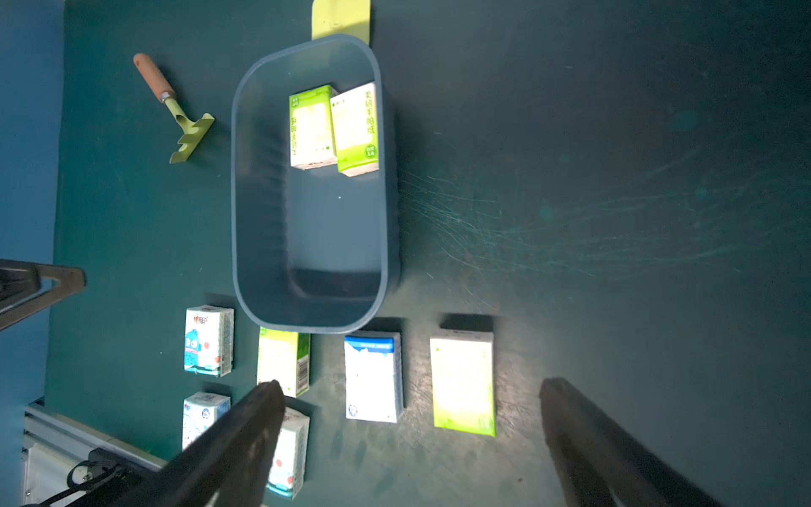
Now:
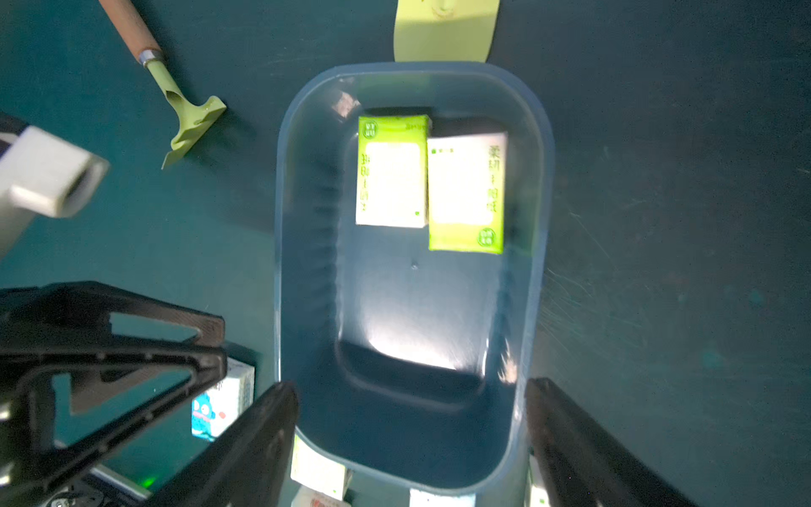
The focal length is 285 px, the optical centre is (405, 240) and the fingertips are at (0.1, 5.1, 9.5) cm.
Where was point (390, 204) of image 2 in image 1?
[311, 147]
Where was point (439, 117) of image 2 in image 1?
[340, 89]
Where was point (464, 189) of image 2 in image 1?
[353, 124]
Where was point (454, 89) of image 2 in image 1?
[339, 60]
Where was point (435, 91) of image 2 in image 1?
[330, 66]
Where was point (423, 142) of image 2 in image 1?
[327, 101]
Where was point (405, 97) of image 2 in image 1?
[314, 76]
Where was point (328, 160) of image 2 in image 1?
[273, 129]
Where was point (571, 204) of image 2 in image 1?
[434, 127]
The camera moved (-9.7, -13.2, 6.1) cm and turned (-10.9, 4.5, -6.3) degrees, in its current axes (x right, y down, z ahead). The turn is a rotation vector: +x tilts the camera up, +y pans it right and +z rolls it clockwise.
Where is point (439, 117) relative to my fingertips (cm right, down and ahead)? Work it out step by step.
Match in image 1: (340, 89)
Lens distortion: small, but non-square pixels can throw off triangulation
Estimated depth ≈ 21.1 cm
Right of the camera ≈ 2.5 cm
Down from the camera ≈ -8.5 cm
From the fingertips = (right, down, depth) − fingertips = (2.5, -8.5, 21.1) − (0.1, 5.1, 9.5) = (2.4, -13.6, 11.6) cm
Between the fingers? no
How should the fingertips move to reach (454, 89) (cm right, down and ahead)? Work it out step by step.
Match in image 1: (339, 60)
Lens distortion: small, but non-square pixels can throw off triangulation
Estimated depth ≈ 17.3 cm
Right of the camera ≈ 3.0 cm
Down from the camera ≈ -8.5 cm
From the fingertips = (right, down, depth) − fingertips = (3.0, -8.5, 17.3) − (0.1, 5.1, 9.5) = (2.9, -13.6, 7.8) cm
Between the fingers? no
